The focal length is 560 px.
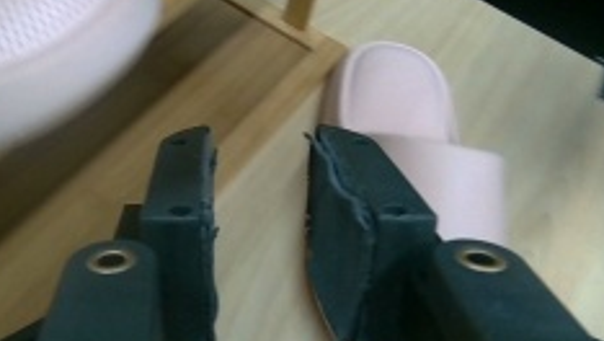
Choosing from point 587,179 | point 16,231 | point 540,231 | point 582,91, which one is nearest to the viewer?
point 16,231

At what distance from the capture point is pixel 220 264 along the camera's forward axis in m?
0.334

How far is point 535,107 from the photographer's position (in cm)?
47.4

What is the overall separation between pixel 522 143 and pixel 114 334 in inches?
16.99

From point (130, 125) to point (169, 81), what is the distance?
0.158 ft

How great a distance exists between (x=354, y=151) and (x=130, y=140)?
0.284m

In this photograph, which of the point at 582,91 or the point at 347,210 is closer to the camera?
the point at 347,210

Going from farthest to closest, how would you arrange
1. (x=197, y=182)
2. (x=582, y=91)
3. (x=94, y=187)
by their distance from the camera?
(x=582, y=91), (x=94, y=187), (x=197, y=182)

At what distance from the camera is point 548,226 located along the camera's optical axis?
1.344ft

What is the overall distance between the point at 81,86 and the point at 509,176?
1.171ft

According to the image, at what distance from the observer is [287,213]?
1.197ft

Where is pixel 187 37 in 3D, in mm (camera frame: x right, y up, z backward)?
(-89, 102, -425)

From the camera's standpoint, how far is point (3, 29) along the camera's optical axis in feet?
0.415

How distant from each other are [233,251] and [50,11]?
0.747 feet

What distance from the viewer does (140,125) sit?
1.220 ft

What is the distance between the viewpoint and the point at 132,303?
0.215ft

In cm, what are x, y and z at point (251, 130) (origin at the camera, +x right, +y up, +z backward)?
(-3.6, 2.7, -38.5)

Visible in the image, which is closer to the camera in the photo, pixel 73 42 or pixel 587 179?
pixel 73 42

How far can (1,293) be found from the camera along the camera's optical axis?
0.288 metres

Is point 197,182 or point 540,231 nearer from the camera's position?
point 197,182

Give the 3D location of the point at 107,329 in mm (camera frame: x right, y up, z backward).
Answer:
(-22, -18, -61)

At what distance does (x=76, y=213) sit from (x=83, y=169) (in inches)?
1.28

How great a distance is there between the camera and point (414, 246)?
3.39 inches
